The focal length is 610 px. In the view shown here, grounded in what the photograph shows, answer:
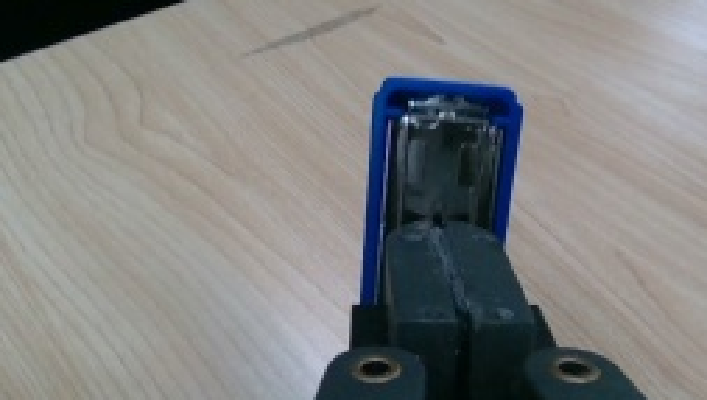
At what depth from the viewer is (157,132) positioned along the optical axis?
0.28m

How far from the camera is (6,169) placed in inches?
10.60

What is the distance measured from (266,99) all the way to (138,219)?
9.0 cm

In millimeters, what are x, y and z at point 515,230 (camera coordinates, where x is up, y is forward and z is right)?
(-12, 239, 65)

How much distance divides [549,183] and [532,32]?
0.408ft

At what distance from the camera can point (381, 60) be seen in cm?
32.4

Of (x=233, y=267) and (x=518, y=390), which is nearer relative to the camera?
(x=518, y=390)

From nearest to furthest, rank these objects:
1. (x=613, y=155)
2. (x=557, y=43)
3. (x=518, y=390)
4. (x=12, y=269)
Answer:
(x=518, y=390) < (x=12, y=269) < (x=613, y=155) < (x=557, y=43)

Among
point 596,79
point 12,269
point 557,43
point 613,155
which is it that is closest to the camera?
point 12,269

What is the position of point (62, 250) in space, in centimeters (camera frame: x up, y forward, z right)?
(-2.0, 23.6, -11.0)

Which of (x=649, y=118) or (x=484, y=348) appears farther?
(x=649, y=118)

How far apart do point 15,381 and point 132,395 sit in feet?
0.13

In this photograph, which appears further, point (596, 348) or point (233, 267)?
point (233, 267)

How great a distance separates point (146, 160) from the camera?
27.1 centimetres

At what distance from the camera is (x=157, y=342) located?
8.11 inches

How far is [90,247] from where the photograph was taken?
0.24m

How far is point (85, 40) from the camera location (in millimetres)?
341

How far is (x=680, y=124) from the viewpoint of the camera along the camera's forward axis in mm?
285

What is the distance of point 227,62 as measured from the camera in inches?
12.75

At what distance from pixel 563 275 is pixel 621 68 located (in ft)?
0.50

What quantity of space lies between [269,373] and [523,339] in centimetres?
13.7

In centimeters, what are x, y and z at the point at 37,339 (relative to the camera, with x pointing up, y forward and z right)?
(-4.8, 20.8, -10.6)

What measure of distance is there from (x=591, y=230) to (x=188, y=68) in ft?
0.69
